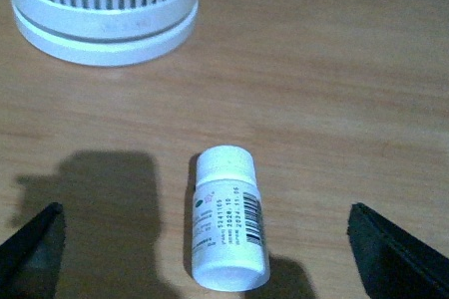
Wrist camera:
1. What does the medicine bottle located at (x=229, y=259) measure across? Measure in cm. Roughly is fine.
approx. 3 centimeters
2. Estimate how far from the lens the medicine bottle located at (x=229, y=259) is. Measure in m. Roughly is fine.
approx. 0.14 meters
